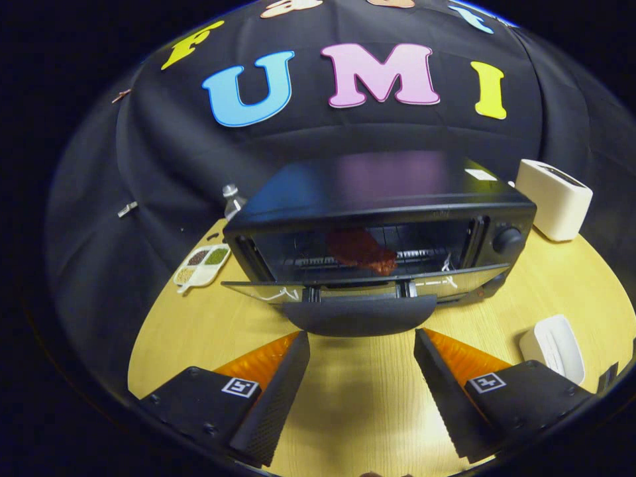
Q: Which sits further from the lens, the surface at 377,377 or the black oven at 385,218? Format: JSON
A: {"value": "surface at 377,377"}
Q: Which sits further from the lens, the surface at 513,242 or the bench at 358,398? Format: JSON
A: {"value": "bench at 358,398"}
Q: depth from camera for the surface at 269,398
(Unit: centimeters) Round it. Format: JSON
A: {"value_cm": 6}
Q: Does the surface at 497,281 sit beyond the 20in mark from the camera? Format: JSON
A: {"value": false}
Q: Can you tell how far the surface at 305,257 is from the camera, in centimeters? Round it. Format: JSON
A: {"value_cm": 35}
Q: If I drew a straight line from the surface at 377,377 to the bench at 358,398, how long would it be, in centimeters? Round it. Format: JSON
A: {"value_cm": 4}
